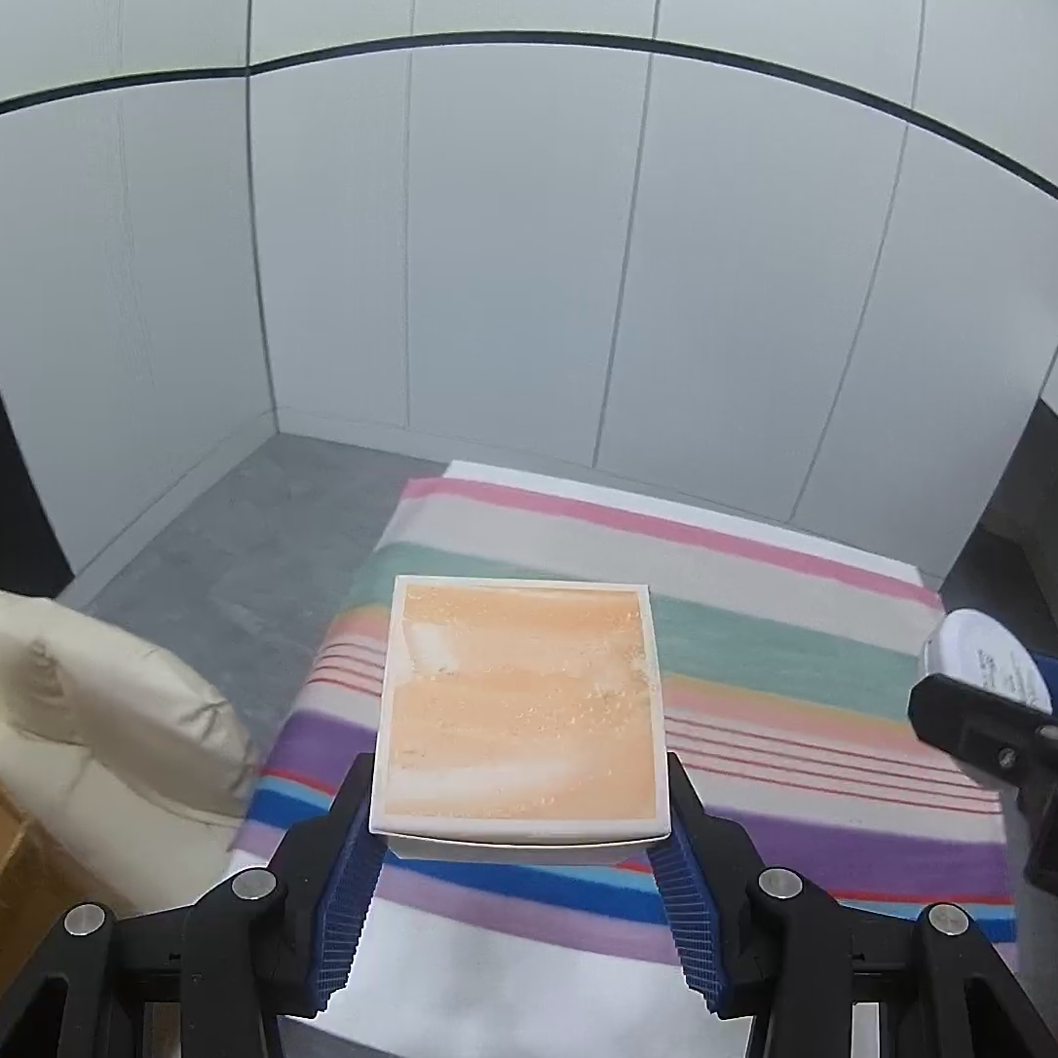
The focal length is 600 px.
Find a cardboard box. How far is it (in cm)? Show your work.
Location: (523, 735)
Edges: (382, 715), (663, 726)
Size in the image = √((663 − 382)² + (726 − 715)²) = 281 px
Real size ≈ 4.9 cm
Depth = focal length × real size ÷ size in the image = 600 × 4.9 ÷ 281 = 10.5 cm
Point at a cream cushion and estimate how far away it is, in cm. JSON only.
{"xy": [90, 722], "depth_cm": 35.7}
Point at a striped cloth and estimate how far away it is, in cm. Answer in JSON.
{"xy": [788, 642], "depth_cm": 48.0}
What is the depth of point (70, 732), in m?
0.381
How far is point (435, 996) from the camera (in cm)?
27.8
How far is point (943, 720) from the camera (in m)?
0.121
